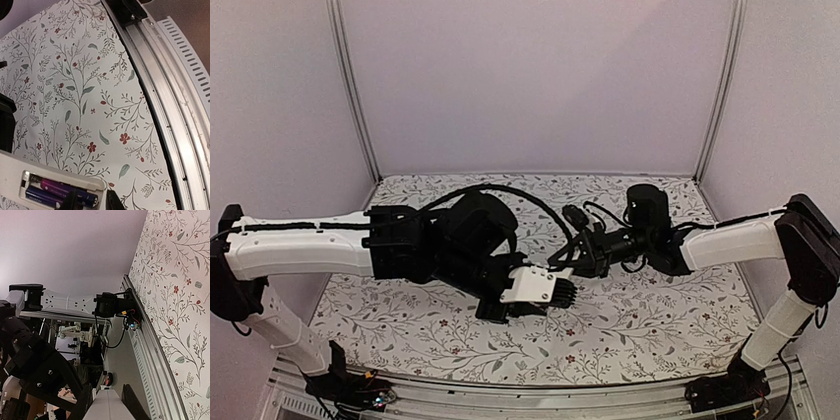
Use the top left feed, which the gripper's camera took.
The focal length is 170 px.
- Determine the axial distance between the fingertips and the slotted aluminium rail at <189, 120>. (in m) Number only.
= 0.161
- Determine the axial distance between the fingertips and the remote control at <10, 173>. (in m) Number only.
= 0.021
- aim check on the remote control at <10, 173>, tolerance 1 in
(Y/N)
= N
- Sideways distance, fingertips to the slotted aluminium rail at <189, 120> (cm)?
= 16.8 to the right
